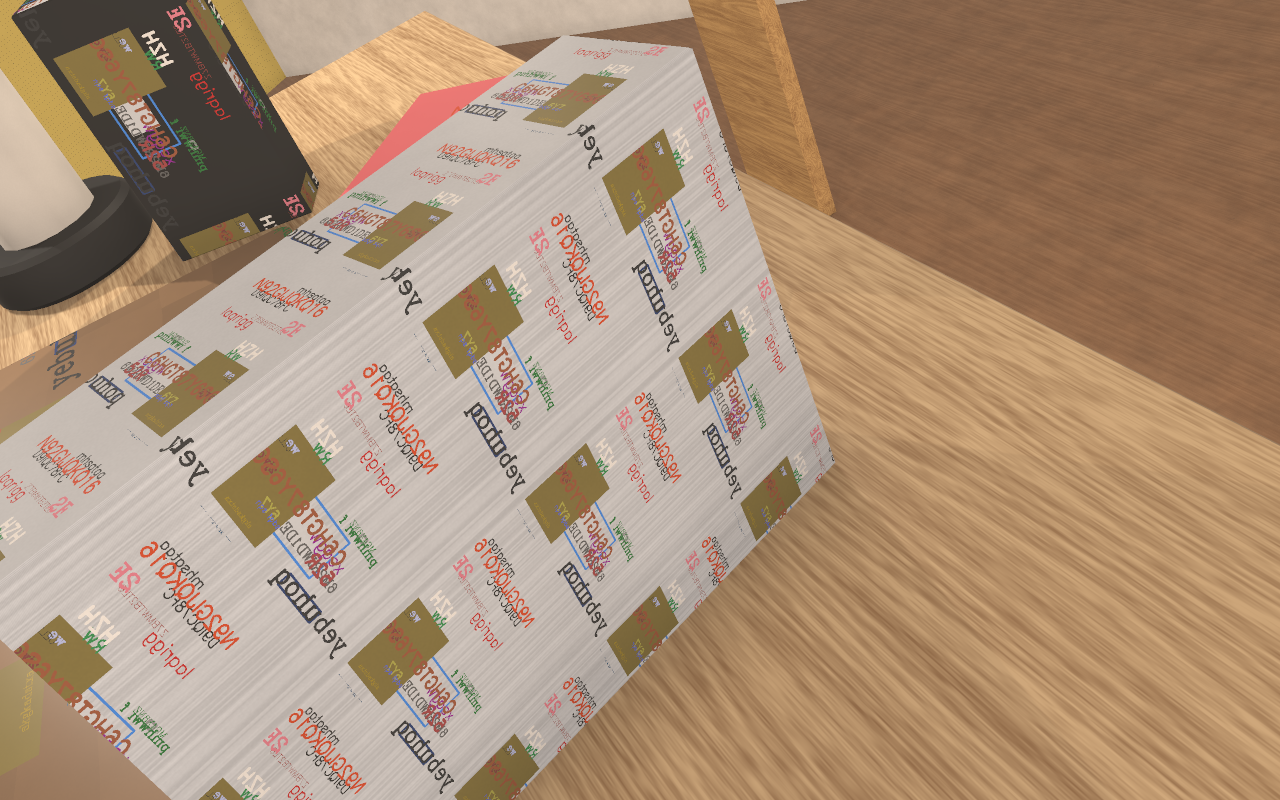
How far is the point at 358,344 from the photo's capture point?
29.0 centimetres

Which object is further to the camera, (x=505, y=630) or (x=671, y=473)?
(x=671, y=473)

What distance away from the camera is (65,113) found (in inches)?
128.06

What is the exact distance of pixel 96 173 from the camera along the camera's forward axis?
3.34 m

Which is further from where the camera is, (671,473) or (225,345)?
(671,473)

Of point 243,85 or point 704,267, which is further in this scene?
point 243,85

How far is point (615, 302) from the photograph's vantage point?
34.0 centimetres

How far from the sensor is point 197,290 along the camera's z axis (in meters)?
0.73

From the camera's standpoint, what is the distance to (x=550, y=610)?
0.36 meters

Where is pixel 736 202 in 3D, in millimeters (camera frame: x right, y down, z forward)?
(29, -59, 361)

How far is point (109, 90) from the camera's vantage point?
27.65 inches

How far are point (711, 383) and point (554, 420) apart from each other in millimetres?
61

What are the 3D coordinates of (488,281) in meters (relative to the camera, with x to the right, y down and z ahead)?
(-0.039, -0.030, 0.310)

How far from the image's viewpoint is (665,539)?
38.2 cm

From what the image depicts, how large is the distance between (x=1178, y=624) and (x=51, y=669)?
11.35 inches

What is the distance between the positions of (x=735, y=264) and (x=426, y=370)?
0.11 meters

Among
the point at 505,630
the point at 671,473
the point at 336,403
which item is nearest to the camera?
the point at 336,403

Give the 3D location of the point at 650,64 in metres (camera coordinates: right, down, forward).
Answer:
(0.003, -0.093, 0.333)

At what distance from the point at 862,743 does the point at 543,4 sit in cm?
315.7

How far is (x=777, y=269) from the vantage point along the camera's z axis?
536mm

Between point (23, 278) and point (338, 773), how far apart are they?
0.58 meters

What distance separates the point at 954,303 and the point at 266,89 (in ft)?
12.19

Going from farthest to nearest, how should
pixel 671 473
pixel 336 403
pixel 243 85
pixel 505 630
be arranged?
pixel 243 85 → pixel 671 473 → pixel 505 630 → pixel 336 403
